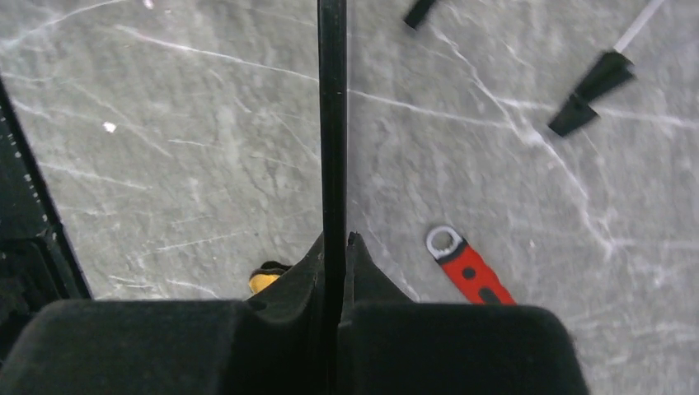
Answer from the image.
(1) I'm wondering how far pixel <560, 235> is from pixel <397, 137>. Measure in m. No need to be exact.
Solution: 0.18 m.
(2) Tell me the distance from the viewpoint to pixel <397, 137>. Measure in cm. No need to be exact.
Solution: 31 cm.
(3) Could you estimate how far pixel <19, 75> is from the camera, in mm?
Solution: 288 mm.
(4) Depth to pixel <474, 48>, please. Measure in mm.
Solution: 287 mm.
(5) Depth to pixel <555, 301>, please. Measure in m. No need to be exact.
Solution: 0.36 m.
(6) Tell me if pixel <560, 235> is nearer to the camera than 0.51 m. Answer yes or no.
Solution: Yes.
